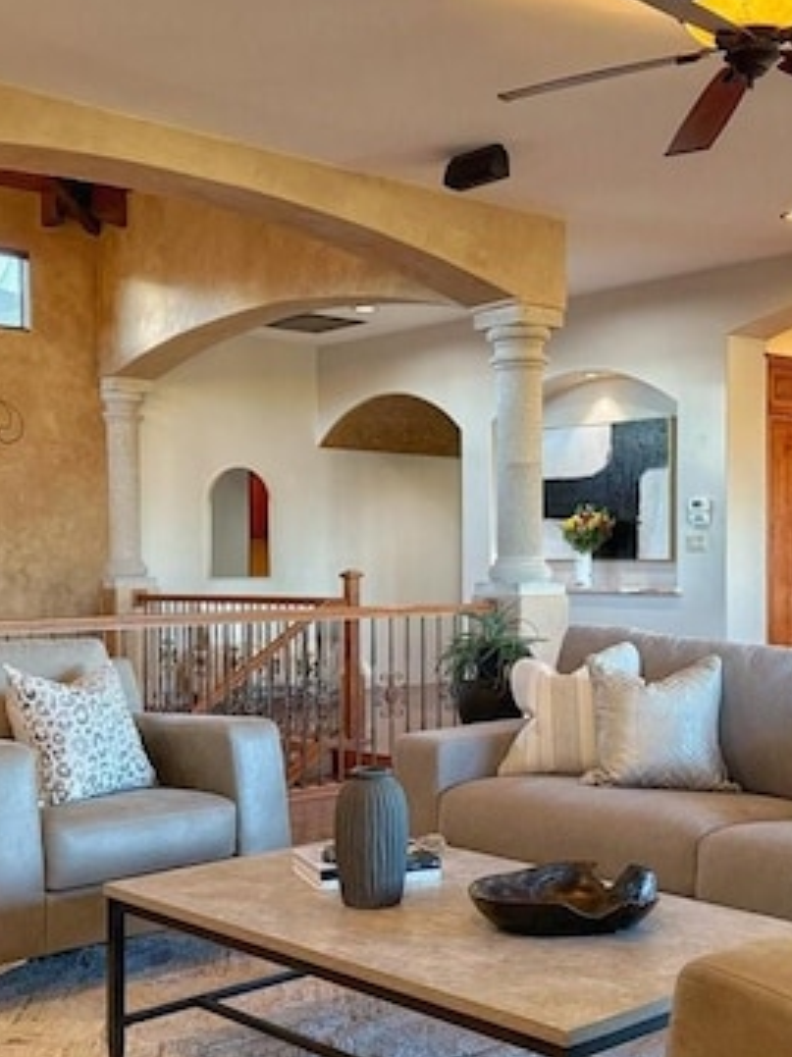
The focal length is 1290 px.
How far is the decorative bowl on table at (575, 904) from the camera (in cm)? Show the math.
Opposite edges: (471, 901), (659, 894)
Physical span ≈ 36.2 cm
Span in the image = √((659 - 471)² + (901 - 894)²) = 188 px
Distance from the camera = focal length × physical span / span in the image = 1290 × 36.2 / 188 = 248.4 cm
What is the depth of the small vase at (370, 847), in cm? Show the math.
Opposite edges: (370, 767), (370, 910)
Physical span ≈ 30.2 cm
Span in the image = 910 - 767 = 143 px
Distance from the camera = focal length × physical span / span in the image = 1290 × 30.2 / 143 = 272.4 cm
